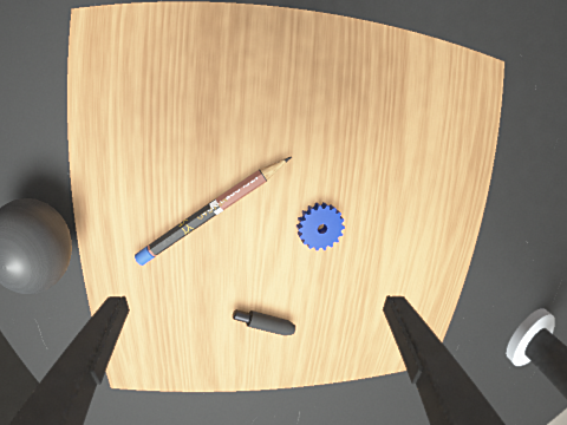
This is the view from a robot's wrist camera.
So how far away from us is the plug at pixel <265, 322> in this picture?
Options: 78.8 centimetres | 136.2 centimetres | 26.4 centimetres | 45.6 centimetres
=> 26.4 centimetres
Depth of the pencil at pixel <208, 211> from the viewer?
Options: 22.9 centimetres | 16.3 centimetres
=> 22.9 centimetres
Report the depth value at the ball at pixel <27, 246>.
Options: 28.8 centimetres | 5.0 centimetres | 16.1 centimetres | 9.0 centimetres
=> 16.1 centimetres
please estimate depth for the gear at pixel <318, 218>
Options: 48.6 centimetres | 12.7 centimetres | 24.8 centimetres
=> 24.8 centimetres
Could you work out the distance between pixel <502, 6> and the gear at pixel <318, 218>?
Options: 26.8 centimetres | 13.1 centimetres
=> 26.8 centimetres
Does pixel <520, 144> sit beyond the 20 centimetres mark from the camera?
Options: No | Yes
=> Yes
